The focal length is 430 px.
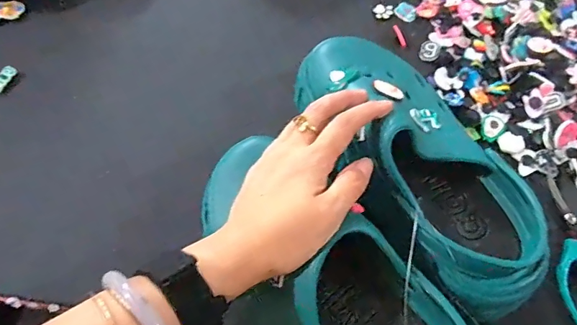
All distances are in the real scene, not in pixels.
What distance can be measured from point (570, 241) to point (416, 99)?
0.181 metres

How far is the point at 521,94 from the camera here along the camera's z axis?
0.416m

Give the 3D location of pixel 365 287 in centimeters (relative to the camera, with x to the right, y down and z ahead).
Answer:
(5.3, 8.6, 29.4)

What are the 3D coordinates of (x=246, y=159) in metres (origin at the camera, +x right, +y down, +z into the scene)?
(-0.033, -0.002, 0.336)

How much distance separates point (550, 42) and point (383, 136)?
28.2cm

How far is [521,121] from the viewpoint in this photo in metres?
0.411

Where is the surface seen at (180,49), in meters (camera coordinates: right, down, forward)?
(-0.146, -0.153, 0.580)

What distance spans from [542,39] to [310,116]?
12.43 inches

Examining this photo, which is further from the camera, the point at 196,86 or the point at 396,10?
the point at 196,86

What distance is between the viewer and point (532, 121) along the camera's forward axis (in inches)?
16.07

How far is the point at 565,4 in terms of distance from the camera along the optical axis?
48.4 centimetres

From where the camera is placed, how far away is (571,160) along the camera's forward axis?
1.281 feet

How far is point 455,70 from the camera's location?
44.8 cm

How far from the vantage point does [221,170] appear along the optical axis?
33.3cm

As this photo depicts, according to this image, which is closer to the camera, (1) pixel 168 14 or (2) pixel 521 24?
(2) pixel 521 24

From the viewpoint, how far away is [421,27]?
0.485 m

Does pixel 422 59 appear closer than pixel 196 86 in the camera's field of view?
Yes

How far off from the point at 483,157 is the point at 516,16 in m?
0.250

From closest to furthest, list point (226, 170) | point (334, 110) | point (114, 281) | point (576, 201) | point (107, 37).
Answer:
point (114, 281) < point (334, 110) < point (226, 170) < point (576, 201) < point (107, 37)

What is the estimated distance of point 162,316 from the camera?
0.702 ft

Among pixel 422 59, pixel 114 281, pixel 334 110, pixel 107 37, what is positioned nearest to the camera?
pixel 114 281

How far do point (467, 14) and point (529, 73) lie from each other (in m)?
0.108

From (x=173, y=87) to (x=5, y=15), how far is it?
7.96 inches
